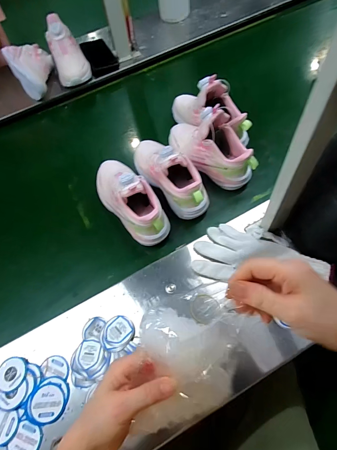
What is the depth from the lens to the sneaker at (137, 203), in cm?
54.5
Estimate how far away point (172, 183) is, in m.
0.52
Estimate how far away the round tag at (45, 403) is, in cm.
40.2
